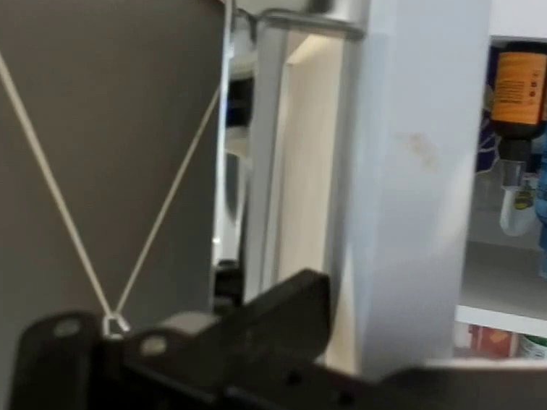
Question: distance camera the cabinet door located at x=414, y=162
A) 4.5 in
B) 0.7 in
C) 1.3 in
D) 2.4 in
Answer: A) 4.5 in

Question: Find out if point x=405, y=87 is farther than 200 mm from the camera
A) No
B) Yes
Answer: A) No

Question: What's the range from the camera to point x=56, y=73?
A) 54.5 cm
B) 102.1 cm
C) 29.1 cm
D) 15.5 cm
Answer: C) 29.1 cm

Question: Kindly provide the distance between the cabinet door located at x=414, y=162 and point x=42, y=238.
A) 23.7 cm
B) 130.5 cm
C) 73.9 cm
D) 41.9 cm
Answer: A) 23.7 cm

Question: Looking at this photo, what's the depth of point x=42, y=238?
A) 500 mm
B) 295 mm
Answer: B) 295 mm

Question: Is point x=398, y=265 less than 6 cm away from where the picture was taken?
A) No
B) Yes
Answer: A) No

